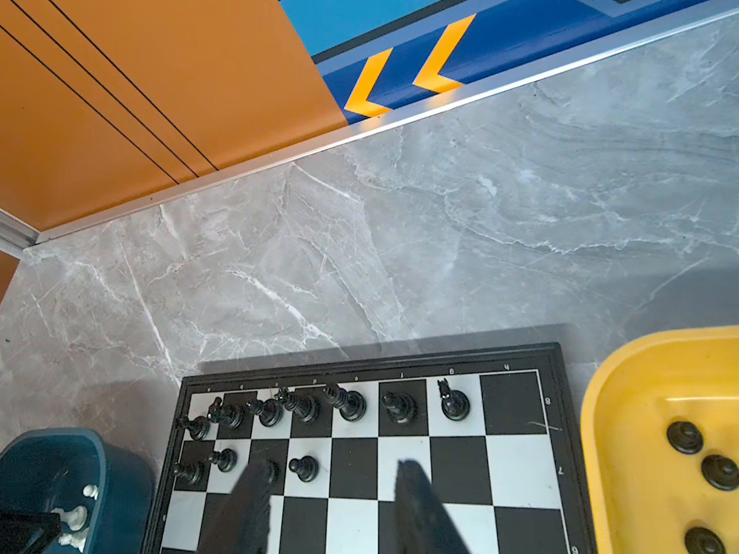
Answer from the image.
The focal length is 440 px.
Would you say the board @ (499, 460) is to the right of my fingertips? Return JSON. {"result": true}
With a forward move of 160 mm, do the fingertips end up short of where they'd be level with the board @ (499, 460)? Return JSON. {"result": false}
